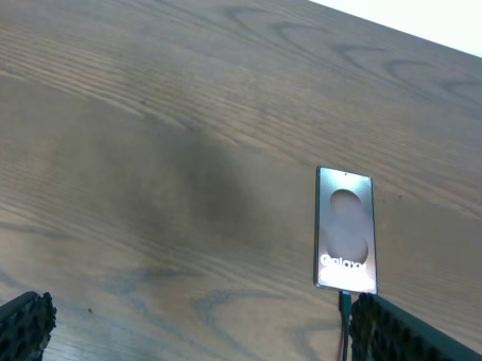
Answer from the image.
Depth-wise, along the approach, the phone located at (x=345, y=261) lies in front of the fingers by 27.0 cm.
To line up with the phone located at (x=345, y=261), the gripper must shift right.
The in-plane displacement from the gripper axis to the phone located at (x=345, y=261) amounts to 17.4 cm right and 19.0 cm down.
